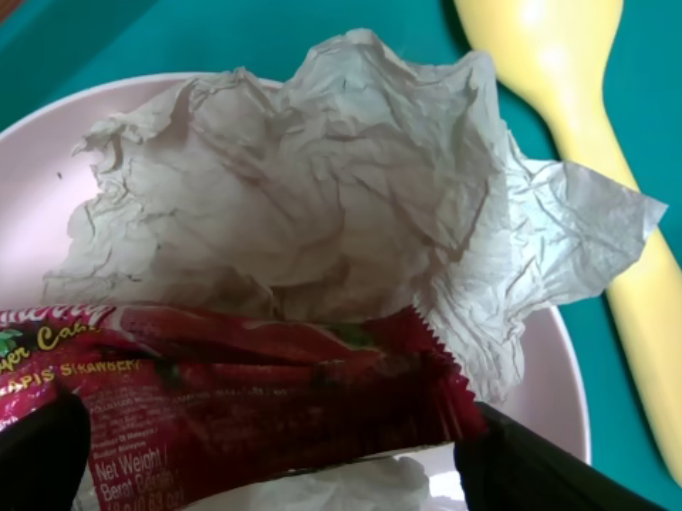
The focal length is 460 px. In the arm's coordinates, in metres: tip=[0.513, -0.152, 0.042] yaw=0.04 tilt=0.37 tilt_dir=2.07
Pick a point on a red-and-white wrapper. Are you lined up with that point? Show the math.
Red-and-white wrapper: at (175, 383)
Going straight down, the gripper lands at: (269, 419)
Gap right in the image ≈ -0.020 m
Gap up in the image ≈ 0.006 m
Image right, in the arm's axes = (cos(yaw), sin(yaw)) = (cos(0.04), sin(0.04)) = (0.999, 0.040)
Image up, in the arm's axes = (-sin(yaw), cos(yaw)) = (-0.040, 0.999)
Move = gap right × image right + gap up × image up = -0.020 × (0.999, 0.040) + 0.006 × (-0.040, 0.999) = (-0.020, 0.005) m
Goal = tip + move = (0.513, -0.152) + (-0.020, 0.005) = (0.493, -0.147) m
Distance to move = √((-0.020)² + 0.005²) = 0.021 m
Lined up (within 0.02 m)? 0.021 ≥ 0.02, so no
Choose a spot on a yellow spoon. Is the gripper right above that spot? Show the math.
Yellow spoon: at (654, 324)
Going straight down, the gripper lands at: (269, 419)
Gap right in the image ≈ 0.090 m
Gap up in the image ≈ 0.015 m
Image right, in the arm's axes = (cos(yaw), sin(yaw)) = (cos(0.04), sin(0.04)) = (0.999, 0.040)
Image up, in the arm's axes = (-sin(yaw), cos(yaw)) = (-0.040, 0.999)
Move = gap right × image right + gap up × image up = 0.090 × (0.999, 0.040) + 0.015 × (-0.040, 0.999) = (0.089, 0.019) m
Goal = tip + move = (0.513, -0.152) + (0.089, 0.019) = (0.602, -0.133) m
Distance to move = √(0.089² + 0.019²) = 0.091 m
Lined up (within 0.02 m)? 0.091 ≥ 0.02, so no
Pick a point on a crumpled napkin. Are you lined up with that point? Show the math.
Crumpled napkin: at (316, 186)
Going straight down, the gripper lands at: (269, 419)
Gap right in the image ≈ 0.008 m
Gap up in the image ≈ 0.048 m
Image right, in the arm's axes = (cos(yaw), sin(yaw)) = (cos(0.04), sin(0.04)) = (0.999, 0.040)
Image up, in the arm's axes = (-sin(yaw), cos(yaw)) = (-0.040, 0.999)
Move = gap right × image right + gap up × image up = 0.008 × (0.999, 0.040) + 0.048 × (-0.040, 0.999) = (0.006, 0.048) m
Goal = tip + move = (0.513, -0.152) + (0.006, 0.048) = (0.519, -0.104) m
Distance to move = √(0.006² + 0.048²) = 0.048 m
Lined up (within 0.02 m)? 0.048 ≥ 0.02, so no
